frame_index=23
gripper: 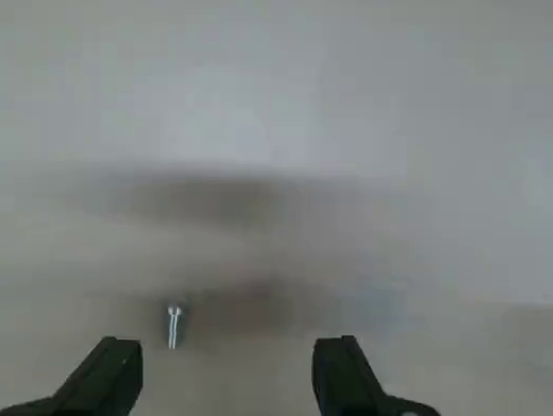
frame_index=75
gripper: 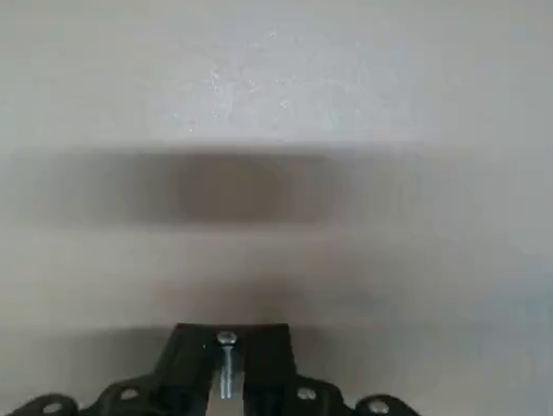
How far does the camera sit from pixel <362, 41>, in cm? 15.2 centimeters
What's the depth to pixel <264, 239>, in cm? 15.8 centimeters
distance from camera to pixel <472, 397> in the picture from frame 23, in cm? 28.7 centimeters
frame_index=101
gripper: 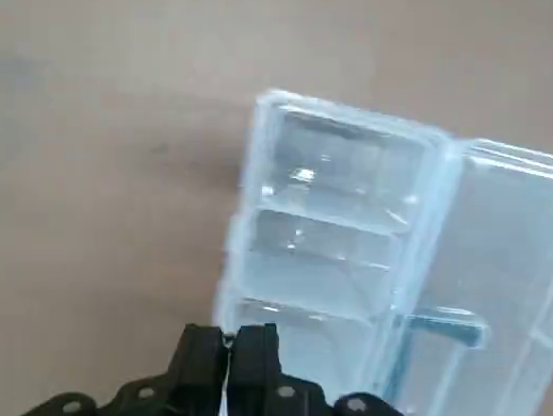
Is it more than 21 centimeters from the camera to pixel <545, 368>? yes
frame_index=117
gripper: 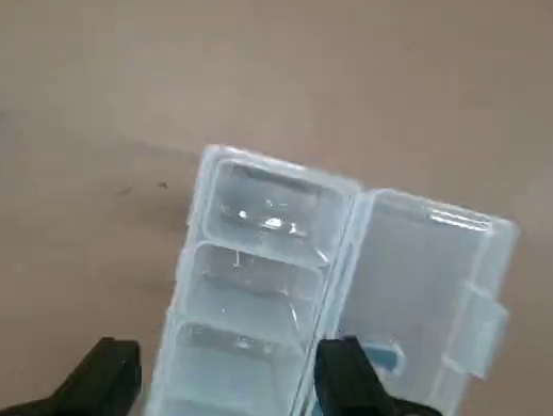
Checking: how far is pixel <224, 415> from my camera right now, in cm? 31.3 centimeters
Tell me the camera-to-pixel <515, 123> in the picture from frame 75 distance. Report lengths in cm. 15.8 centimeters
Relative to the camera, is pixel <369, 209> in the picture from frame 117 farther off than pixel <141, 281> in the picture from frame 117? no
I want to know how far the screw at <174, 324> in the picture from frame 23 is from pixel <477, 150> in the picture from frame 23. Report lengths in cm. 22.5 centimeters
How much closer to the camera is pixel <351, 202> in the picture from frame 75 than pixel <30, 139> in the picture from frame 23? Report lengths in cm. 8.3 centimeters
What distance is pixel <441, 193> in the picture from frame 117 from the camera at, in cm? 37.8 centimeters
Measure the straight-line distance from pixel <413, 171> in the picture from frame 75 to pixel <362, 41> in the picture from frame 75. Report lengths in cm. 5.1 centimeters
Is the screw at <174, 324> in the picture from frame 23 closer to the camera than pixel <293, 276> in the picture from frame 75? no
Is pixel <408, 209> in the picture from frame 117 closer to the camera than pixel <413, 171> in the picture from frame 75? no
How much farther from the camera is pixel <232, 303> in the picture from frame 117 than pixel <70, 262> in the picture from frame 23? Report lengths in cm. 8.6 centimeters
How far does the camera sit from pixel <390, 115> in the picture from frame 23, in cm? 26.3 centimeters
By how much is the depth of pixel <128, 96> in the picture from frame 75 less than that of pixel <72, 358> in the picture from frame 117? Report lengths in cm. 22.0 centimeters
